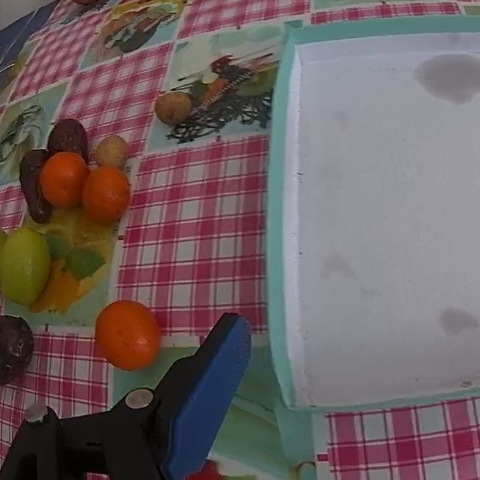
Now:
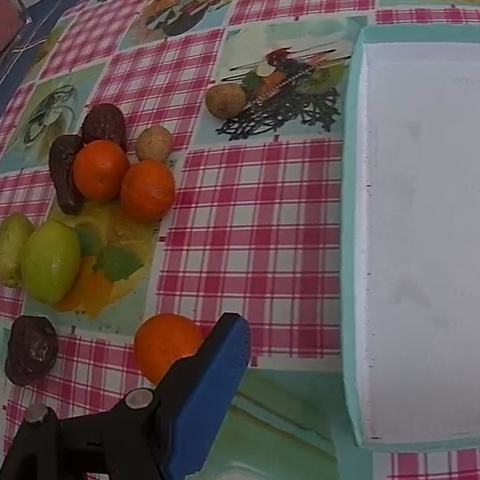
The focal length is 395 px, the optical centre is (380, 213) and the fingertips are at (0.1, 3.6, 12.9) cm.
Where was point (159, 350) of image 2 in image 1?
[118, 336]
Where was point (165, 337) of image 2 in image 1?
[120, 320]
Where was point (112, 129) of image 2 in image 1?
[75, 142]
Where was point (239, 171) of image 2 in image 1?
[186, 170]
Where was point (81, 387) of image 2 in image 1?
[55, 379]
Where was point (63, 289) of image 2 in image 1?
[36, 290]
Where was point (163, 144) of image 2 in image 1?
[118, 151]
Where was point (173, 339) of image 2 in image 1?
[130, 325]
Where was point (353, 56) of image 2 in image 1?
[283, 57]
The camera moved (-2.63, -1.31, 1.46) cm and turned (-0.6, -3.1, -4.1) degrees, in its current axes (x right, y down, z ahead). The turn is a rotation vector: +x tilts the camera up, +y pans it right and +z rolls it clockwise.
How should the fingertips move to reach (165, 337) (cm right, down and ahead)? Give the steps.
In image 1: (120, 320)
Lens distortion: significant, but it mostly cancels in the depth
Without the rotation = (120, 320) rotated by (0.6, 3.1, 4.1) degrees = (144, 295)
Shift in y = 295 − 337 = -42 px
Pixels from centre = 295 − 213 = 82 px
Depth = (focal length × move down − pixels from centre × move ahead) ÷ shift = (395 × (-1.31) − 82 × 1.46) ÷ (-42) = (-517.45 − 119.72) ÷ (-42) = -637.17 ÷ (-42) = 15.2 cm
Right of the camera ≈ -9.7 cm
Down from the camera ≈ 5.6 cm
Offset = (right, down, depth) − fingertips = (-9.7, 5.6, 15.2) − (0.1, 3.6, 12.9) = (-9.8, 2.0, 2.3) cm
Would the fingertips close on that exact spot? no
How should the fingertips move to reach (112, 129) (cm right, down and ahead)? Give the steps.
In image 1: (75, 142)
Lens distortion: too large to triangulate
Depth ≈ 21.7 cm
Right of the camera ≈ -18.1 cm
Down from the camera ≈ -5.6 cm
Offset = (right, down, depth) − fingertips = (-18.1, -5.6, 21.7) − (0.1, 3.6, 12.9) = (-18.2, -9.2, 8.8) cm
Would the fingertips close on that exact spot? no
